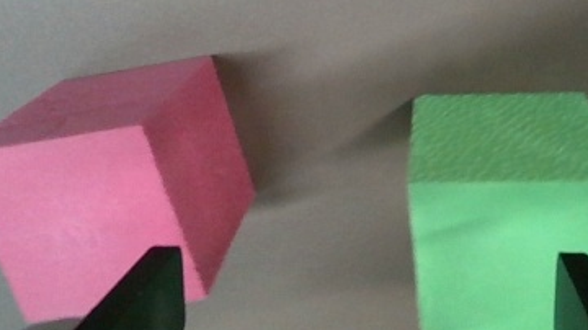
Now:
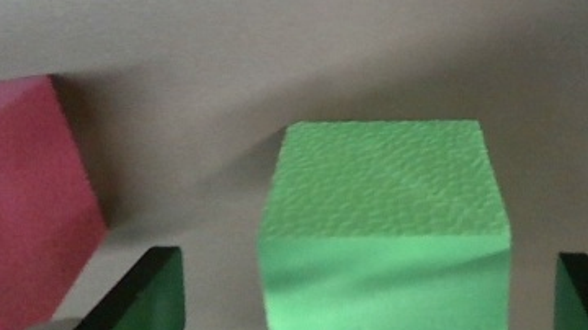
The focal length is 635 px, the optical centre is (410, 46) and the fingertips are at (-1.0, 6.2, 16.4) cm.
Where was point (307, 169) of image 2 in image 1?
[439, 131]
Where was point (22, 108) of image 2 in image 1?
[195, 82]
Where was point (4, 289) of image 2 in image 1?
[194, 230]
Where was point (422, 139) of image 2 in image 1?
[536, 108]
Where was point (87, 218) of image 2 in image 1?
[240, 180]
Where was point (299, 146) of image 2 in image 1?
[428, 114]
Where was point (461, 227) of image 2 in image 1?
[583, 175]
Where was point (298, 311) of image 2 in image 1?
[441, 248]
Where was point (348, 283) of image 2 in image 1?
[485, 224]
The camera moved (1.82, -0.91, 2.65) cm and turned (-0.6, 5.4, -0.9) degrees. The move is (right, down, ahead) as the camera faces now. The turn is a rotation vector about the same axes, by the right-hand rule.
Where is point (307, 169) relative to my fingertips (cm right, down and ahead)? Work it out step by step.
In image 1: (439, 131)
Lens distortion: small
Without the rotation = (439, 131) rotated by (0.6, -5.4, 0.9) degrees = (378, 124)
Parallax in x = 378 - 307 = 71 px
Pixels from centre = 378 - 410 = -32 px
Depth = (focal length * move right - pixels from centre * move ahead) / parallax = (635 * 1.82 - (-32) * 2.65) / 71 = (1155.7 - (-84.8)) / 71 = 1240.5 / 71 = 17.5 cm
Right of the camera = (x - centre x) * depth / focal length = (307 - 410) * 17.5 / 635 = -2.8 cm
Down from the camera = (y - centre y) * depth / focal length = (169 - 46) * 17.5 / 635 = 3.4 cm
Offset = (right, down, depth) - fingertips = (-2.8, 3.4, 17.5) - (-1.0, 6.2, 16.4) = (-1.8, -2.8, 1.1) cm
Between the fingers? no
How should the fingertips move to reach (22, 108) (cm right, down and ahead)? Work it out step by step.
In image 1: (195, 82)
Lens distortion: small
Without the rotation = (195, 82) rotated by (0.6, -5.4, 0.9) degrees = (126, 73)
Parallax in x = 126 - 22 = 104 px
Pixels from centre = 126 - 410 = -284 px
Depth = (focal length * move right - pixels from centre * move ahead) / parallax = (635 * 1.82 - (-284) * 2.65) / 104 = (1155.7 - (-752.6)) / 104 = 1908.3 / 104 = 18.3 cm
Right of the camera ≈ -11.3 cm
Down from the camera ≈ 1.8 cm
Offset = (right, down, depth) - fingertips = (-11.3, 1.8, 18.3) - (-1.0, 6.2, 16.4) = (-10.3, -4.4, 1.9) cm
Between the fingers? no
